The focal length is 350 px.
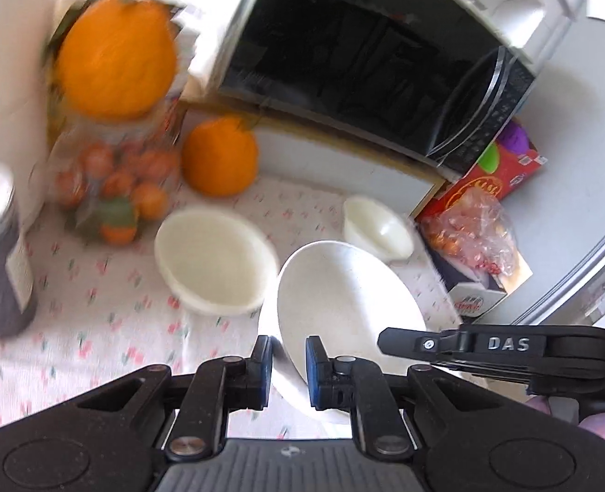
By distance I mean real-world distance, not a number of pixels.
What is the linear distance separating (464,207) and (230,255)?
0.618m

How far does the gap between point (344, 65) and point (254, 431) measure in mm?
386

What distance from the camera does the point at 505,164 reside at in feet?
2.182

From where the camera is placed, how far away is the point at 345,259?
204mm

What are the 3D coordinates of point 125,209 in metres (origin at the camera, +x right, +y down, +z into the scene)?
(-0.150, -0.032, 0.265)

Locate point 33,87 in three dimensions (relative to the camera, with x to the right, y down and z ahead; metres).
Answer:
(-0.190, -0.118, 0.171)

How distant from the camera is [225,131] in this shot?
0.353m

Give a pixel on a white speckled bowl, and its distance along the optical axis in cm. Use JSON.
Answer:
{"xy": [347, 292], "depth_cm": 20.4}

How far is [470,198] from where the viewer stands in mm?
729

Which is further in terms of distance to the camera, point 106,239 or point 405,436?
point 106,239

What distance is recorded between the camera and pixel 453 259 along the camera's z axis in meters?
0.740

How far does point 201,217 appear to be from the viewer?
0.999 feet

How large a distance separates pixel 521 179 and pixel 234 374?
34.47 inches

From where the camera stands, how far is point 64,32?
167mm

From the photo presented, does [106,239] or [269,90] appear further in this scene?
[269,90]

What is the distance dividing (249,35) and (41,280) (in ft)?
1.007

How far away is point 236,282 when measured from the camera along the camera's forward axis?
0.324m

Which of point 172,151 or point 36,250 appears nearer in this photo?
point 36,250
